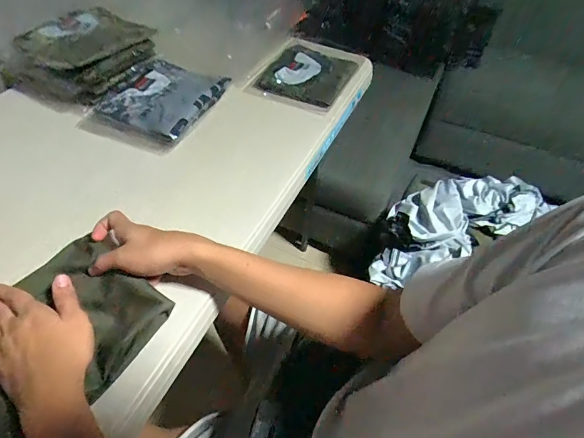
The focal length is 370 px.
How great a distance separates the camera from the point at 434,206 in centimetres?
103.1

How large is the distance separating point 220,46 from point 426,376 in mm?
797

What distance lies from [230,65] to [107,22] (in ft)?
0.846

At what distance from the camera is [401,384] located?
1.108 feet

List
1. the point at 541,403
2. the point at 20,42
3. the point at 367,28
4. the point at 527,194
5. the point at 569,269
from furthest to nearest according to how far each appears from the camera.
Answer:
the point at 527,194 → the point at 367,28 → the point at 20,42 → the point at 569,269 → the point at 541,403

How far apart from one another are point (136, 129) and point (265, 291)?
41.2cm

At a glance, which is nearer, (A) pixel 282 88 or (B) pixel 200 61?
(A) pixel 282 88

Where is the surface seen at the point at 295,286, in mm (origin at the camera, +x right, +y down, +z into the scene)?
(4, 78, 428)

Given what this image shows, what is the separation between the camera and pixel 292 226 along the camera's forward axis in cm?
135.3

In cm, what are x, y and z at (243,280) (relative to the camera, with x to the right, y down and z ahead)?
(-5.5, 7.1, 42.5)

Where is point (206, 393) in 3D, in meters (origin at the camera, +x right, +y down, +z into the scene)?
(-0.176, 0.362, 0.768)

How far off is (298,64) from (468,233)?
597 mm

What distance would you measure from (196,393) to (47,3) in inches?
35.17

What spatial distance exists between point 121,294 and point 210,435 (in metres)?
0.281

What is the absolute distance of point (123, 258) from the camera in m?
0.419

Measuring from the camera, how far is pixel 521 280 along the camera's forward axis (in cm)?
26.2

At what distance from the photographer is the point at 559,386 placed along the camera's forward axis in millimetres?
207

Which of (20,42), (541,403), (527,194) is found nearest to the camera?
(541,403)

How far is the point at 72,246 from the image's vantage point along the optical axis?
1.597ft

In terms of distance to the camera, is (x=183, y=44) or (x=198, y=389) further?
(x=183, y=44)

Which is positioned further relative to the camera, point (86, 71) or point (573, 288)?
point (86, 71)

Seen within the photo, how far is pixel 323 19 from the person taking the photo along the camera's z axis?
34.39 inches

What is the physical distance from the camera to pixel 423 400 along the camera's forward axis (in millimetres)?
295
